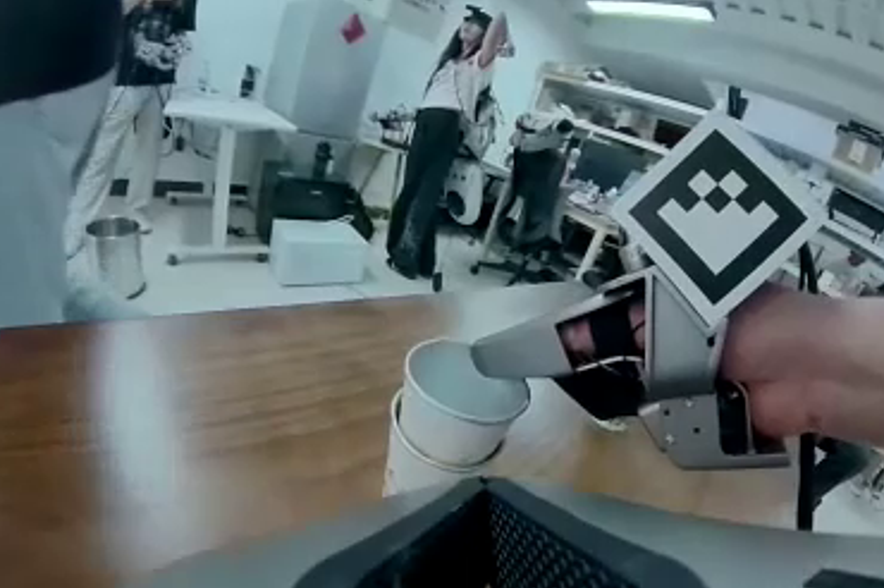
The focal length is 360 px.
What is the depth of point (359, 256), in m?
1.862
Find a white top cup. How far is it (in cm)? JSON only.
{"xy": [450, 393], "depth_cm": 22.1}
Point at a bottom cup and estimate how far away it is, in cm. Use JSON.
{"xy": [416, 464], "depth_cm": 19.6}
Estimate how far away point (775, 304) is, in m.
0.132
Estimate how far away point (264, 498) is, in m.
0.201
